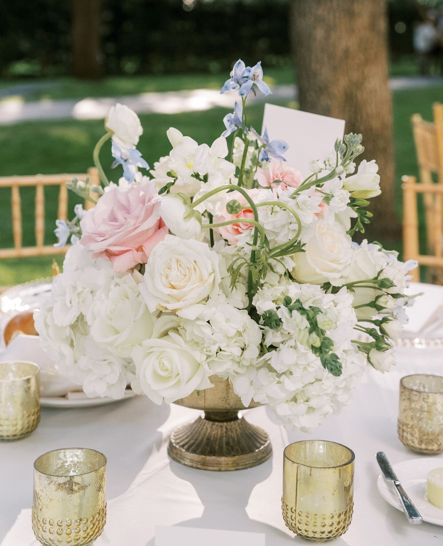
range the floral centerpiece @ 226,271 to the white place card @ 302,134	0.271 metres
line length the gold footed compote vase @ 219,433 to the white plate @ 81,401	0.208 metres
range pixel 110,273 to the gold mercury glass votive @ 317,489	0.316 metres
